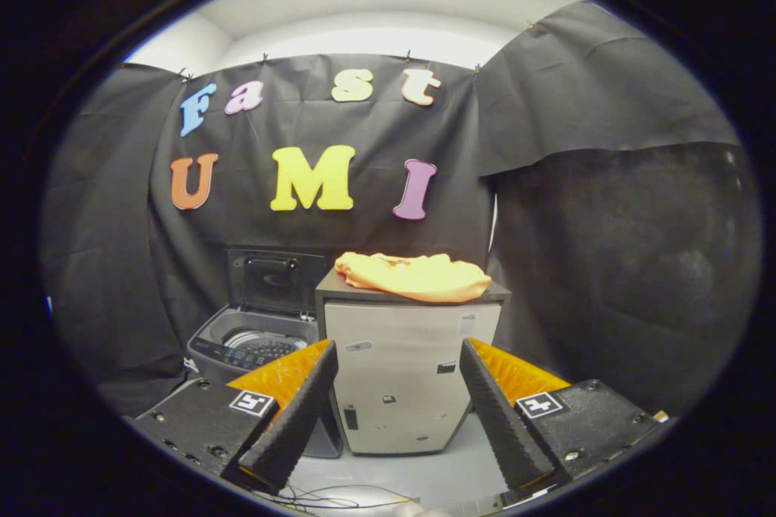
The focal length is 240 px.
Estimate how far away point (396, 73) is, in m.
0.894
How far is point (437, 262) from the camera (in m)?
0.564
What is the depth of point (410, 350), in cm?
45.5
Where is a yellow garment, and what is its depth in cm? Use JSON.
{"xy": [433, 279], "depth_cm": 47.1}
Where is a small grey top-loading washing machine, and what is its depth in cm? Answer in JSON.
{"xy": [265, 326], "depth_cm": 66.1}
